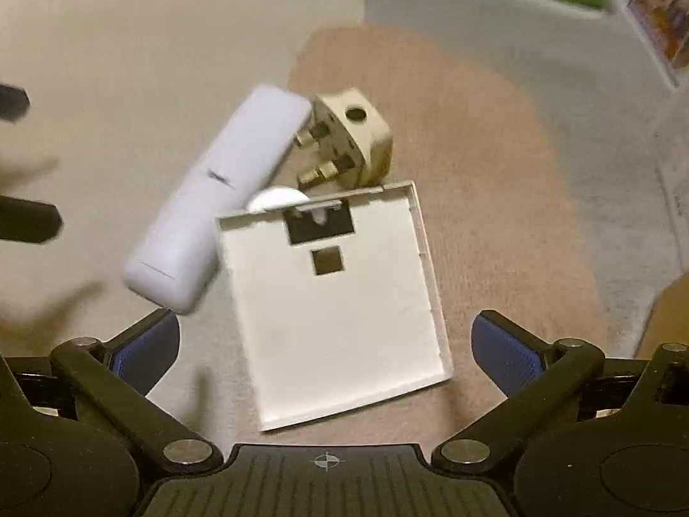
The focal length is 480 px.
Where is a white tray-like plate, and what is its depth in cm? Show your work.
Position in the image: (357, 336)
Edges: (313, 201), (360, 406)
Size in the image = √((360 − 313)² + (406 − 201)²) = 210 px
True size ≈ 8.5 cm
Distance from the camera = focal length × true size / size in the image = 480 × 8.5 / 210 = 19.4 cm
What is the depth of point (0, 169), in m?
0.234
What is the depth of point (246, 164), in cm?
23.4
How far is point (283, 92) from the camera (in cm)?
27.2
